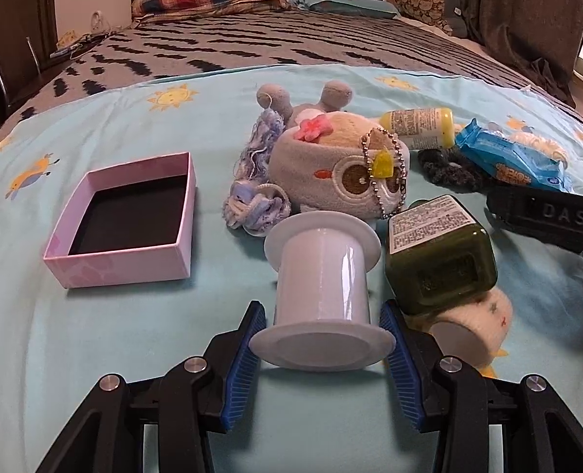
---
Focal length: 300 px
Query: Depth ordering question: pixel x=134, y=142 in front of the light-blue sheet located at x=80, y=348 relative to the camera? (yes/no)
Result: No
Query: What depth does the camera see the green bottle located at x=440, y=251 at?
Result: 0.091 m
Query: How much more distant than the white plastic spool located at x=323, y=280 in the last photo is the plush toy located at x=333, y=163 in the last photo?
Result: 0.040 m
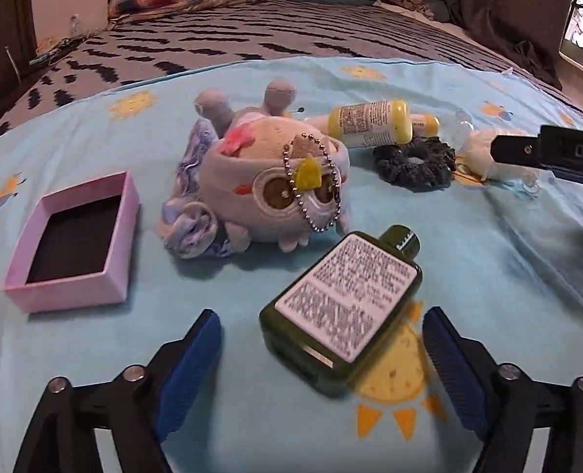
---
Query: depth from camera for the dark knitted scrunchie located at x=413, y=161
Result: 0.195 m
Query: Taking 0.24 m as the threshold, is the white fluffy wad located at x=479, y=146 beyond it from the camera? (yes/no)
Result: No
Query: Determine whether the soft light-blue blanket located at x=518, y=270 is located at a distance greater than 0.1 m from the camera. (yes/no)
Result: Yes
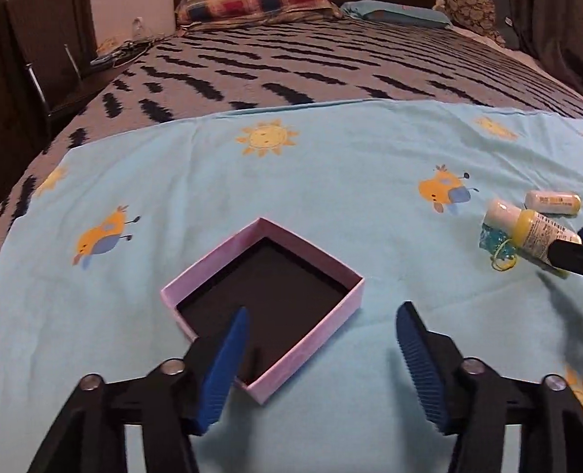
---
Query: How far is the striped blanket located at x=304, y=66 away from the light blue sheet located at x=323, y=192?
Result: 0.401 m
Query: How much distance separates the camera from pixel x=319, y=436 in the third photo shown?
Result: 0.111 m
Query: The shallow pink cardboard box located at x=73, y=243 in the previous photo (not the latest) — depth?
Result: 0.143 m
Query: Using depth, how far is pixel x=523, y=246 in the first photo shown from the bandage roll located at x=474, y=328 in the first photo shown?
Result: 0.109 m
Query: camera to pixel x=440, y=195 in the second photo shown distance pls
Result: 0.181 m
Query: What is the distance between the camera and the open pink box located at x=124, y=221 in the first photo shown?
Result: 0.151 m
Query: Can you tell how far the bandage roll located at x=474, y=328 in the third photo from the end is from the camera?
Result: 0.089 m
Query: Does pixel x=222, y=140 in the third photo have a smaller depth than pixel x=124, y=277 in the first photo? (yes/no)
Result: No
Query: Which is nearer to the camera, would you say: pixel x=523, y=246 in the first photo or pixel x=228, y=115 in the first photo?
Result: Pixel x=523, y=246 in the first photo
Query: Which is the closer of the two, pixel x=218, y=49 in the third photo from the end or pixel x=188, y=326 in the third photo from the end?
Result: Pixel x=188, y=326 in the third photo from the end
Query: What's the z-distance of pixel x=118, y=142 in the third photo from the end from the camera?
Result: 0.232 m
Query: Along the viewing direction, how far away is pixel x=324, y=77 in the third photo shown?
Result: 0.439 m
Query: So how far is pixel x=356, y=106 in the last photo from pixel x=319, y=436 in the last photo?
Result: 0.349 m
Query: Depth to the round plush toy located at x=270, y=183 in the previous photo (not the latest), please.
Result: 0.125 m
